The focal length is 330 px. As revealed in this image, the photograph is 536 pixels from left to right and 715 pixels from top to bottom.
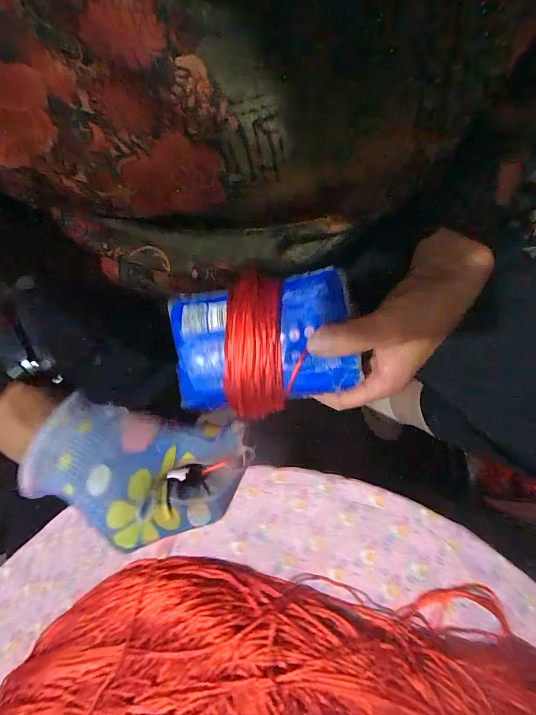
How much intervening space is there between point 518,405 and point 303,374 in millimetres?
718

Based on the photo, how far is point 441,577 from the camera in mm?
319

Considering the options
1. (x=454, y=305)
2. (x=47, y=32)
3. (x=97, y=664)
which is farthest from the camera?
(x=97, y=664)

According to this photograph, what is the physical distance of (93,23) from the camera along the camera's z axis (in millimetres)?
119

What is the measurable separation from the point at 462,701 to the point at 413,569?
0.086 metres

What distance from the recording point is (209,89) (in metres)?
0.140

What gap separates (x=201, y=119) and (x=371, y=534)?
362 millimetres

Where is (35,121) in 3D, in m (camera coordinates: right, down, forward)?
(-0.108, -0.111, 0.153)

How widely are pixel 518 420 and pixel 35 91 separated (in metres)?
0.889

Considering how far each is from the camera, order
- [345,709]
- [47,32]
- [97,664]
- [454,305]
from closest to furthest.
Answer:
[47,32]
[454,305]
[345,709]
[97,664]

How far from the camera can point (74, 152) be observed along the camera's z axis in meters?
0.163

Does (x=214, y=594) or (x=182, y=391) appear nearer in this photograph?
(x=182, y=391)

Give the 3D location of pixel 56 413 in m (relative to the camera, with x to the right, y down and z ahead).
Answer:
(-0.123, 0.031, 0.207)

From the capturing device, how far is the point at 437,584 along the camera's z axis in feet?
1.047

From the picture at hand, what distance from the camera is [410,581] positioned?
32.4cm

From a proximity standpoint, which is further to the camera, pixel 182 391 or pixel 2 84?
pixel 182 391

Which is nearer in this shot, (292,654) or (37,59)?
(37,59)

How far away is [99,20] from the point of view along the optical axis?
4.64 inches

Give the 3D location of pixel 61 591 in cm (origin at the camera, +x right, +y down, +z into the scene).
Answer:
(-20.2, 22.7, 36.6)

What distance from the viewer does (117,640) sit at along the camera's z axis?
333 millimetres

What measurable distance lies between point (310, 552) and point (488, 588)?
164 millimetres

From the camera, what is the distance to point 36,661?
35.1cm

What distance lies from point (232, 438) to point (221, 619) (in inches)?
8.19
